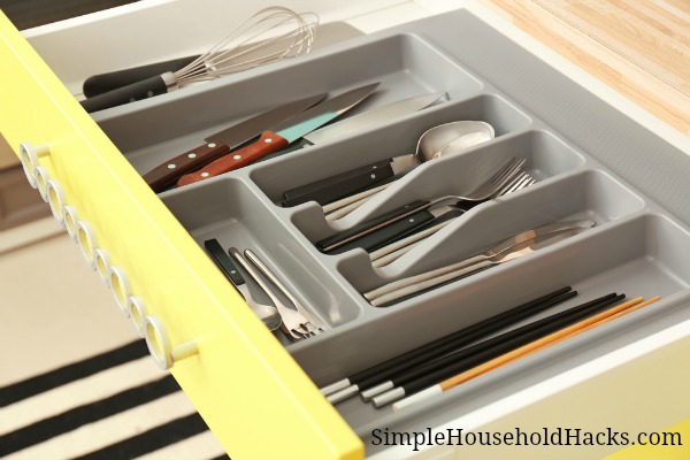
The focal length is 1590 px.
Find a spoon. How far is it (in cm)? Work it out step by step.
Pixel: (390, 167)
Edge pixels: (282, 204), (489, 125)
Span in pixels = √((489 - 282)² + (204 - 125)²) = 222 px
Physical span ≈ 18.3 cm
Distance = focal length · physical span / span in pixels = 1590 · 18.3 / 222 = 131.1 cm
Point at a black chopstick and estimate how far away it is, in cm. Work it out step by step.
Pixel: (443, 344)
Edge pixels: (323, 392), (576, 291)
Span in pixels = √((576 - 323)² + (392 - 291)²) = 272 px
Physical span ≈ 19.4 cm
Distance = focal length · physical span / span in pixels = 1590 · 19.4 / 272 = 113.4 cm
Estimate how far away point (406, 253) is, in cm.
121.2
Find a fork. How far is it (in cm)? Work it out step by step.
Pixel: (413, 215)
Edge pixels: (321, 250), (523, 162)
Span in pixels = √((523 - 321)² + (250 - 162)²) = 220 px
Physical span ≈ 17.4 cm
Distance = focal length · physical span / span in pixels = 1590 · 17.4 / 220 = 125.8 cm
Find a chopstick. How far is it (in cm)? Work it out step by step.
Pixel: (526, 350)
Edge pixels: (392, 407), (659, 297)
Span in pixels = √((659 - 392)² + (407 - 297)²) = 289 px
Physical span ≈ 20.3 cm
Distance = focal length · physical span / span in pixels = 1590 · 20.3 / 289 = 111.7 cm
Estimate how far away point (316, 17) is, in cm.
155.2
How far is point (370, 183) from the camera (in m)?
1.301
